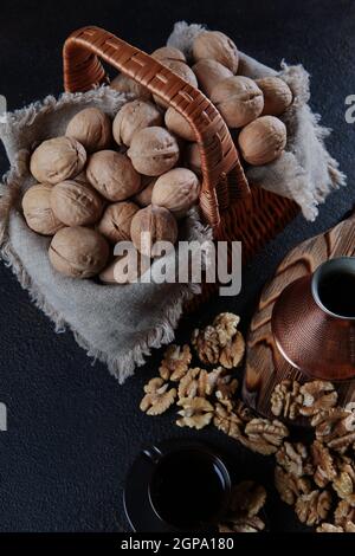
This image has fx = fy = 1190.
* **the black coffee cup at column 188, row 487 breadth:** 2.5 inches
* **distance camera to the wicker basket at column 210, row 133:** 31.0 inches
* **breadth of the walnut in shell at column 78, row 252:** 1.4 inches
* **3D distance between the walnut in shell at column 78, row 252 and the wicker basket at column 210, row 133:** 4.9 inches
